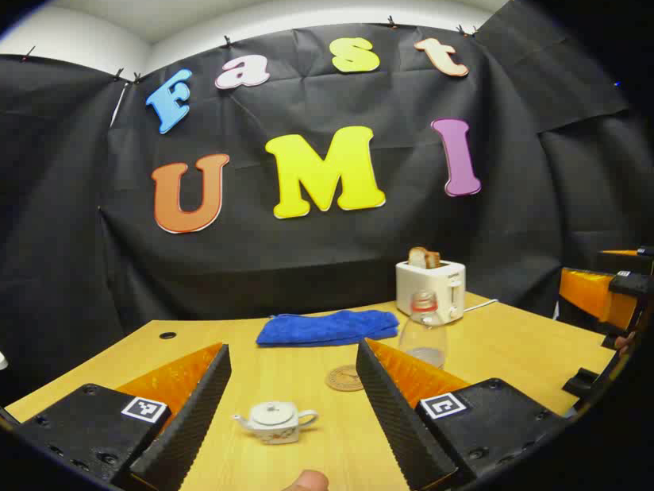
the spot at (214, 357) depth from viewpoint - 117 millimetres
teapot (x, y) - (275, 421)
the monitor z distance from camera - can't see any monitor
